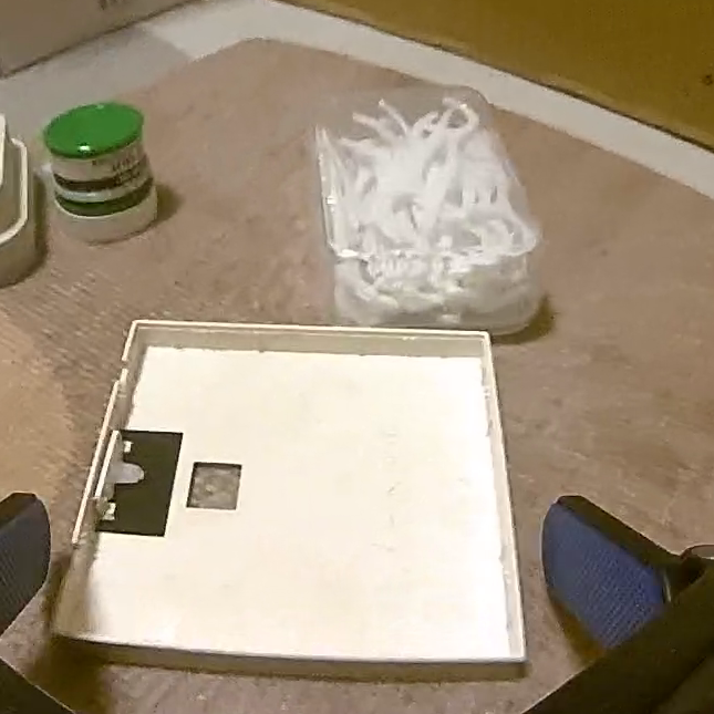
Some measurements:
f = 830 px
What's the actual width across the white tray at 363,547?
About 9.1 cm
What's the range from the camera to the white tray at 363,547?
About 16.4 cm
